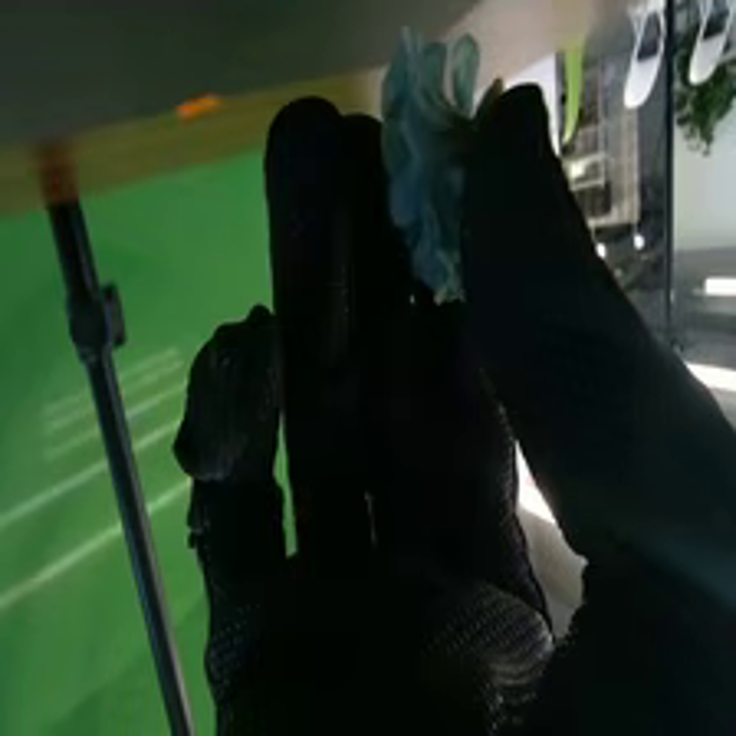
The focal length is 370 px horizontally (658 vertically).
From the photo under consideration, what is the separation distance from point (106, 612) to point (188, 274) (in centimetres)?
58.8

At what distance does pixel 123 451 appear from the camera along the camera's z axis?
0.32m

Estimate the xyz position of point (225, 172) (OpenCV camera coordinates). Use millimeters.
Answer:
(-458, -340, 1159)

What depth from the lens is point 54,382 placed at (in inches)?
37.10

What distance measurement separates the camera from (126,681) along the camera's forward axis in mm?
1084

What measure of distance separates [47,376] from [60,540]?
0.25 metres

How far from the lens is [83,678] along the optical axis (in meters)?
1.02

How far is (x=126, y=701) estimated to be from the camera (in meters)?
1.09

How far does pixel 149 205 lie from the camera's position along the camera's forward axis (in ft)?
3.42

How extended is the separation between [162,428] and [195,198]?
39.6 centimetres

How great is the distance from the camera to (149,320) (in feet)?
3.43

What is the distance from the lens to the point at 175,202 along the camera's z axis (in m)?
1.08

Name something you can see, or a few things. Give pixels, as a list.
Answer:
- pale blue flower (425,165)

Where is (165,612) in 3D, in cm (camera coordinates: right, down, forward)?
(-19.3, 13.1, 34.7)

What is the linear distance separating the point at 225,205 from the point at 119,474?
939 millimetres
